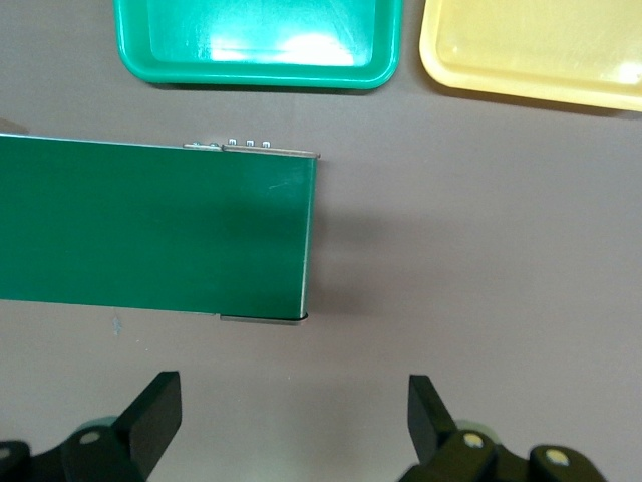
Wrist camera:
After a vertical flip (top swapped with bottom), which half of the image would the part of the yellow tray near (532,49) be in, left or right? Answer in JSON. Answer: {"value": "right"}
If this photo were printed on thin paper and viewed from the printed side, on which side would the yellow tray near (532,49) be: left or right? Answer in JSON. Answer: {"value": "right"}
